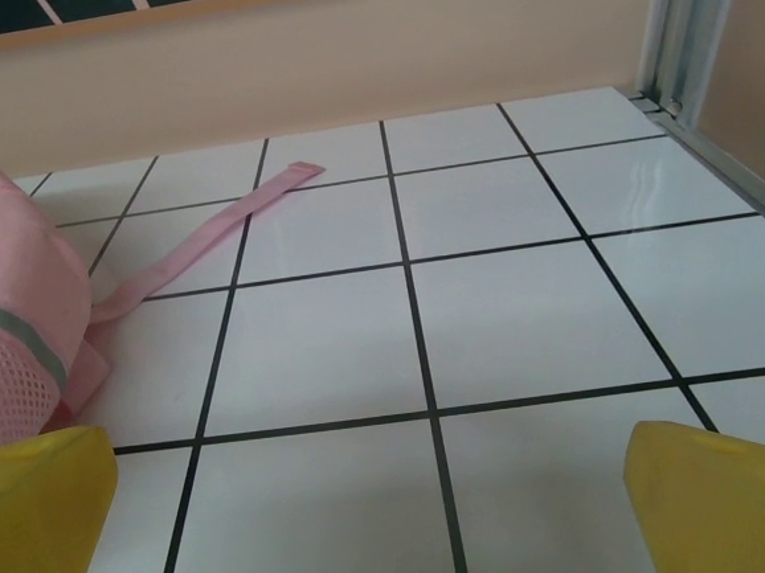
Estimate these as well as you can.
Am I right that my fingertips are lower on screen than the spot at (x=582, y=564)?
no
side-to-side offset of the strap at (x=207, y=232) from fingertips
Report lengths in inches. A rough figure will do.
4 inches to the left
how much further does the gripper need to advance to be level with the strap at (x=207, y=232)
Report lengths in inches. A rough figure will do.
10 inches
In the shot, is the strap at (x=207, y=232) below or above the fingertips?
above
